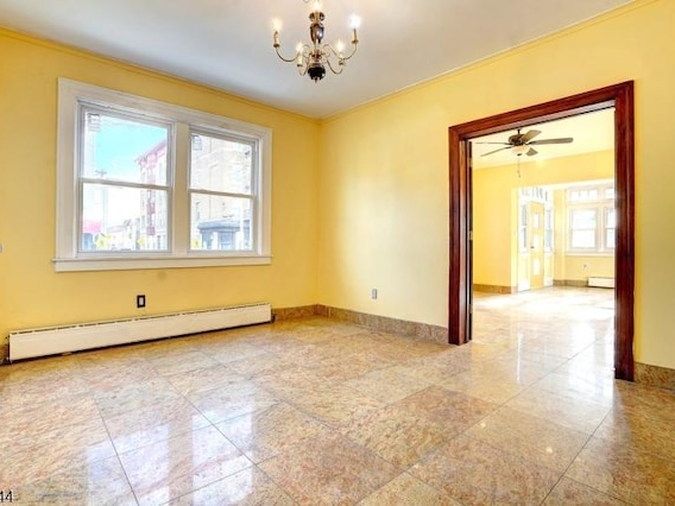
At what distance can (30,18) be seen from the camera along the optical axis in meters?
2.75

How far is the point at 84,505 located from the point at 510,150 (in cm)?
694

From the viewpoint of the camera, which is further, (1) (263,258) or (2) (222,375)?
(1) (263,258)

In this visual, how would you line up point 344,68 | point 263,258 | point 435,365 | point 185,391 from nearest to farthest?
point 185,391, point 435,365, point 344,68, point 263,258

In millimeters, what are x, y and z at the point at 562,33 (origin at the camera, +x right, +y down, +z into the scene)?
(1820, -1776, 2935)

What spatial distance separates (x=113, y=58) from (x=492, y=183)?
7113mm

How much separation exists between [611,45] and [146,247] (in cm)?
443

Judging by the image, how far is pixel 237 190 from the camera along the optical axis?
4428 millimetres

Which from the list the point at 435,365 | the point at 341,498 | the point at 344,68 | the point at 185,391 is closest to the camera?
the point at 341,498

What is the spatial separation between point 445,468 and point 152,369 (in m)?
2.28

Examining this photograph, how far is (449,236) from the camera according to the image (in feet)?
12.1

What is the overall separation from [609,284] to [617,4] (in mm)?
7619

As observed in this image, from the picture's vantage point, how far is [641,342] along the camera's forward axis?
2.63m

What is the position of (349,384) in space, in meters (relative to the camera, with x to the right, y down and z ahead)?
(0.09, 0.94, 2.57)

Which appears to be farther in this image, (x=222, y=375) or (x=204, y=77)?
(x=204, y=77)

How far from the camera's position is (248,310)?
14.2ft

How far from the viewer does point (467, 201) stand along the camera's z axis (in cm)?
370

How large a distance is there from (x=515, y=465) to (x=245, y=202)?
12.6 ft

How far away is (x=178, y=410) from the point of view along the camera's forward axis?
2.12m

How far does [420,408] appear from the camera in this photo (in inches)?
86.6

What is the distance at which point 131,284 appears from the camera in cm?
355

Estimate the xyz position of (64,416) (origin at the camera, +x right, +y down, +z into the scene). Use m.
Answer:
(-1.57, 0.94, 2.02)

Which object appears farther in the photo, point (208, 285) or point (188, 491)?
point (208, 285)
